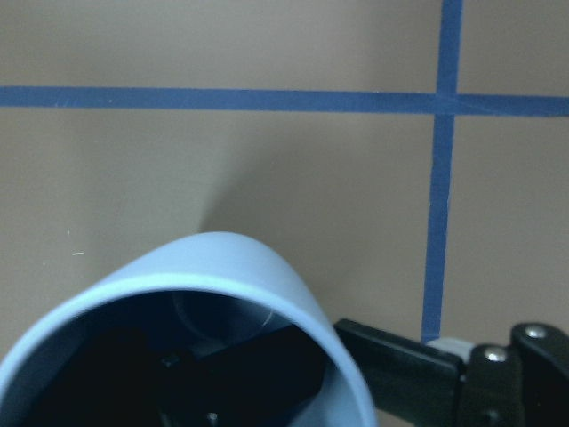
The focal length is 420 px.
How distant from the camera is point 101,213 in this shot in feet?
0.674

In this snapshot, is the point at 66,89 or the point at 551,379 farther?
the point at 66,89

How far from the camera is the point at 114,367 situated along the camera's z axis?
0.321 ft

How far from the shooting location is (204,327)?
0.637 ft

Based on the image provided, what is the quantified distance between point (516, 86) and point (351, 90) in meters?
0.078

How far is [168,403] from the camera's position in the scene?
0.324 ft

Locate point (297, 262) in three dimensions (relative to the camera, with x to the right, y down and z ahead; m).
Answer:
(0.003, 0.025, 0.209)

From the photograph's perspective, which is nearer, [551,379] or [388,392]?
[551,379]

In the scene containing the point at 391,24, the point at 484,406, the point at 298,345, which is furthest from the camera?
the point at 391,24

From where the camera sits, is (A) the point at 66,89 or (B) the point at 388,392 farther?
(A) the point at 66,89

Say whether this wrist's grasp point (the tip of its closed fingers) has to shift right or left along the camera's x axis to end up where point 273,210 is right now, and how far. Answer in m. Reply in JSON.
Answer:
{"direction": "left", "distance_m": 0.021}

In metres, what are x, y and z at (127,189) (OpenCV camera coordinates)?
(-0.080, -0.011, 0.204)

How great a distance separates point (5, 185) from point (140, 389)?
16.0cm

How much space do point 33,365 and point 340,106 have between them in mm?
158

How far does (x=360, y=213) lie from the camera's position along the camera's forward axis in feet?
0.676

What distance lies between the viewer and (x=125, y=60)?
19.5cm

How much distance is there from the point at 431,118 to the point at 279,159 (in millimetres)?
76

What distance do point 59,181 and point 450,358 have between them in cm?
19.0

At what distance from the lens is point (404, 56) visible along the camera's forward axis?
195 millimetres

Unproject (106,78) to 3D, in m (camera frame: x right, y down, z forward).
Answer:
(-0.087, -0.063, 0.196)

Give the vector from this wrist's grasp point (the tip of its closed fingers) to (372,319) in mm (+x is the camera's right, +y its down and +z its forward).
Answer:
(30, 17, 55)

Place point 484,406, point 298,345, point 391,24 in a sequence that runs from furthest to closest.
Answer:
point 391,24
point 298,345
point 484,406

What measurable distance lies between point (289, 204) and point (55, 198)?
11.5 centimetres

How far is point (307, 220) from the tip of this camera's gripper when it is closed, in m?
0.059

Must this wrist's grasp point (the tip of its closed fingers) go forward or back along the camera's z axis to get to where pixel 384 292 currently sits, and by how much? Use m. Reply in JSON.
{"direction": "forward", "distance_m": 0.053}

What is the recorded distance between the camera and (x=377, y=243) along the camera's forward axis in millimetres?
208

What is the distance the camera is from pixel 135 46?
0.636ft
